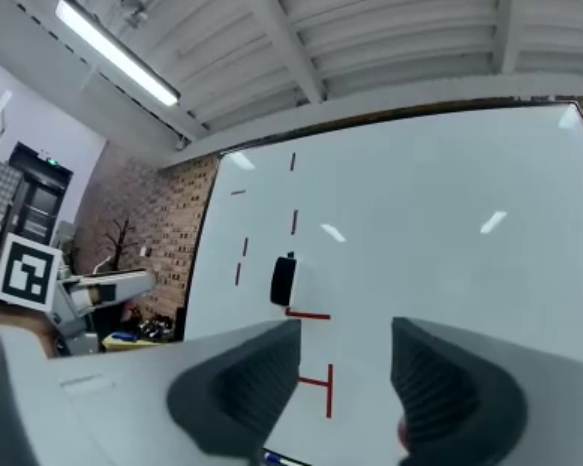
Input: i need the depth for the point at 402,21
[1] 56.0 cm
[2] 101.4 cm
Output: 2
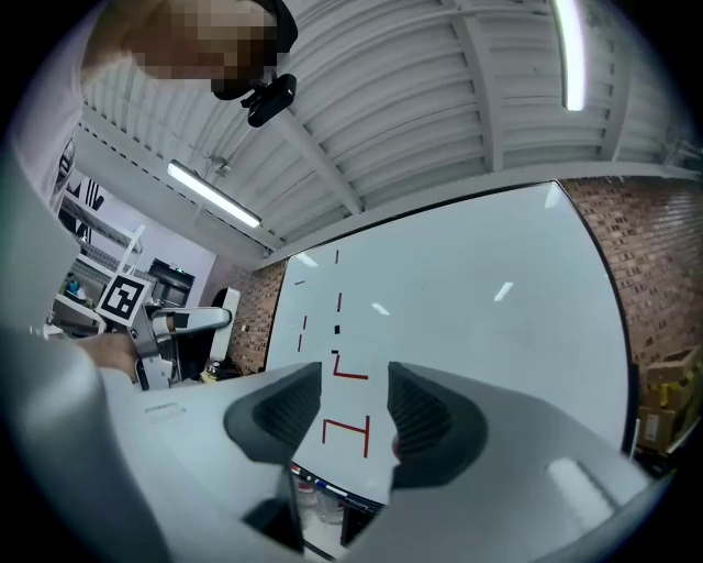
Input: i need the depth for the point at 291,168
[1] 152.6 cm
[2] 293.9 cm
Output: 1
